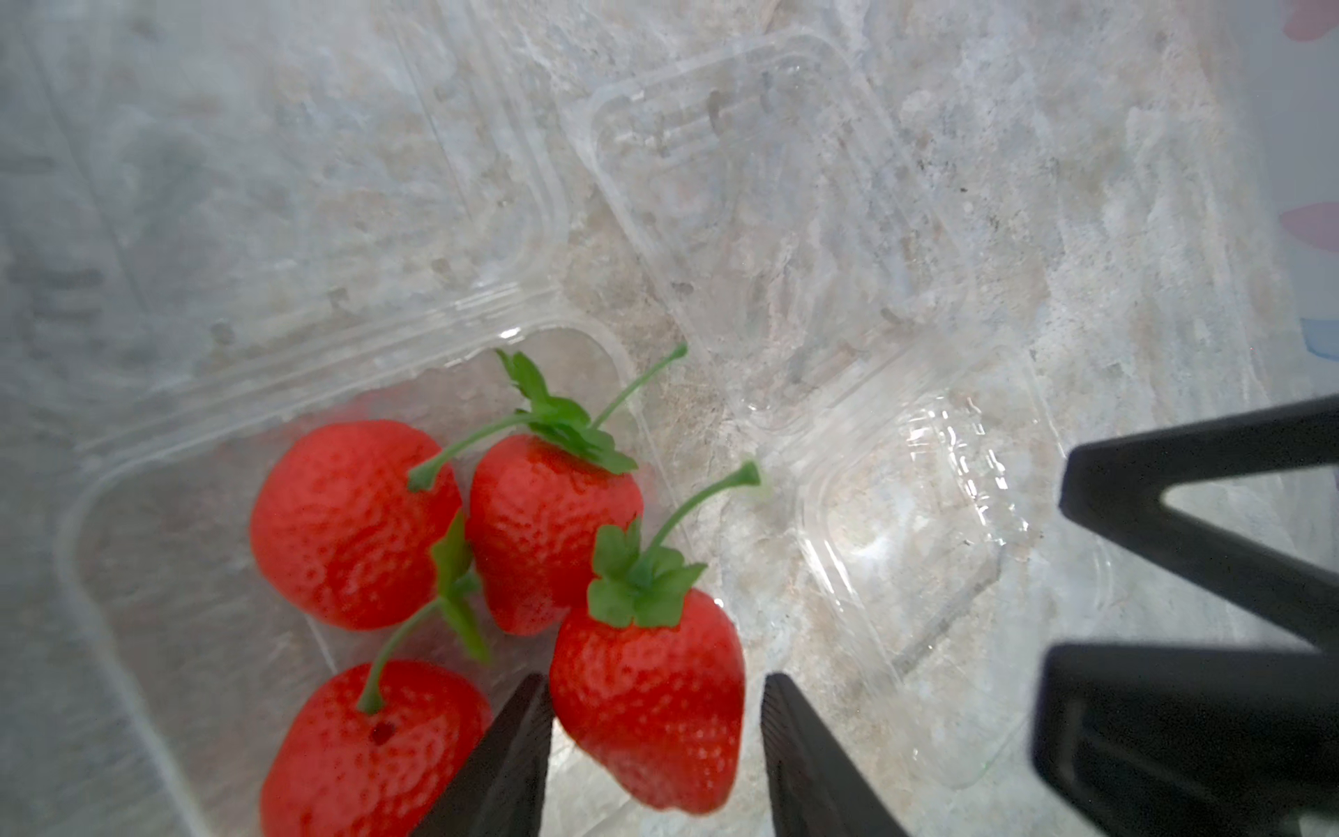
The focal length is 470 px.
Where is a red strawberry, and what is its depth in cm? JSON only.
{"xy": [346, 536], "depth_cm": 8.3}
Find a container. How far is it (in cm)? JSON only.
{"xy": [332, 259], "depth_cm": 11.3}
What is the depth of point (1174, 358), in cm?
23.7
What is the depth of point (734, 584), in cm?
14.4
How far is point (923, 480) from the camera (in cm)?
17.4
